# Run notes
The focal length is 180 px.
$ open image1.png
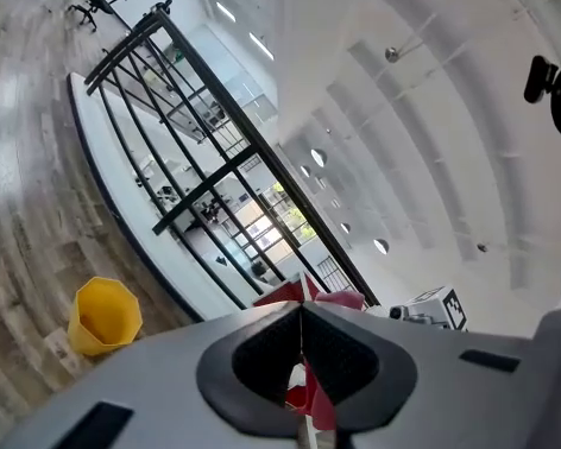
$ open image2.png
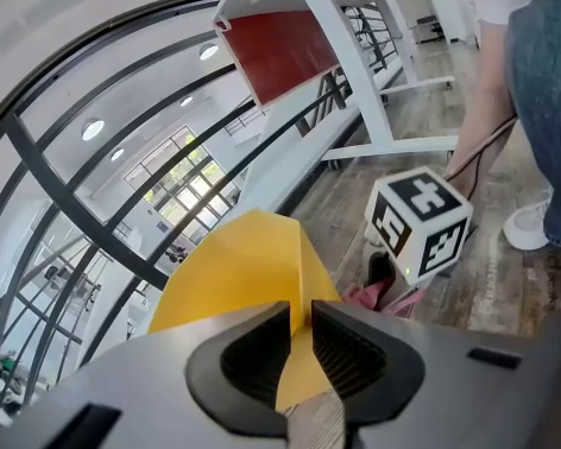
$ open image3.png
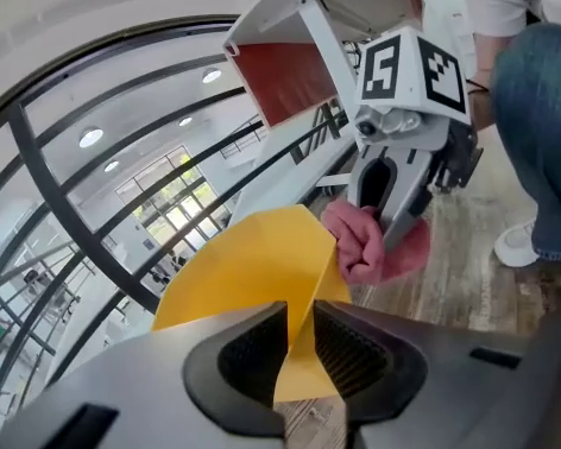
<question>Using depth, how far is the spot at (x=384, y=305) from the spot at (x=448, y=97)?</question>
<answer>0.38 m</answer>
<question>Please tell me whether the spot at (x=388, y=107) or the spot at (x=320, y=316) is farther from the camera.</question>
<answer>the spot at (x=388, y=107)</answer>
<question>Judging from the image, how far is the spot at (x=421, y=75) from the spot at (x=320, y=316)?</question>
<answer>0.16 m</answer>
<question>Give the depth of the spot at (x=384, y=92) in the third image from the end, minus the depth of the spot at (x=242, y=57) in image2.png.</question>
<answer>2.00 m</answer>
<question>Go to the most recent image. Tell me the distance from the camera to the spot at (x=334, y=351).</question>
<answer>0.08 m</answer>
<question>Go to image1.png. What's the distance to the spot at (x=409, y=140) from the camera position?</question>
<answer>2.75 m</answer>
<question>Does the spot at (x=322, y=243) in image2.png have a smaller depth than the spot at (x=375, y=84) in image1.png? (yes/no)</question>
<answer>yes</answer>
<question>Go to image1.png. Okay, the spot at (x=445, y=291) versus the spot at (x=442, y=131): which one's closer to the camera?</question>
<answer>the spot at (x=445, y=291)</answer>
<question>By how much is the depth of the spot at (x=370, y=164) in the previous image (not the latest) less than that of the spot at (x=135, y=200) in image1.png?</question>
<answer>0.42 m</answer>
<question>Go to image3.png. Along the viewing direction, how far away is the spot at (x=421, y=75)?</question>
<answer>0.07 m</answer>
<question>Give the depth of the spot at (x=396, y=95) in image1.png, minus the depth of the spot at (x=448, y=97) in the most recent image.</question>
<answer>2.23 m</answer>
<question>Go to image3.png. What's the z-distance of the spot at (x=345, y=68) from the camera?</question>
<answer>0.39 m</answer>
